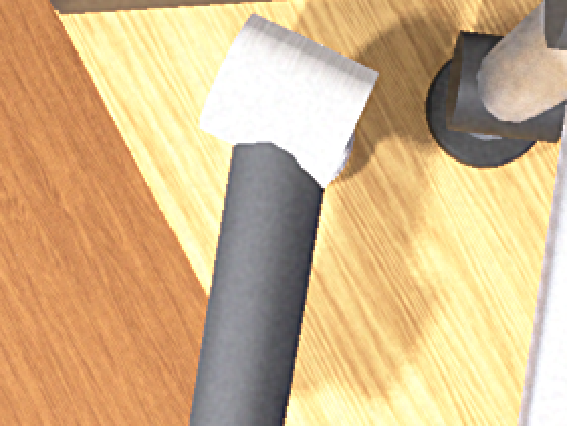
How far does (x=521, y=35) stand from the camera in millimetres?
1132

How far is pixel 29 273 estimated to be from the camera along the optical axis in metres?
2.254

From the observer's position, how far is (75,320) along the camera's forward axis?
7.382ft

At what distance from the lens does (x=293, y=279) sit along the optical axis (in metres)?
1.020
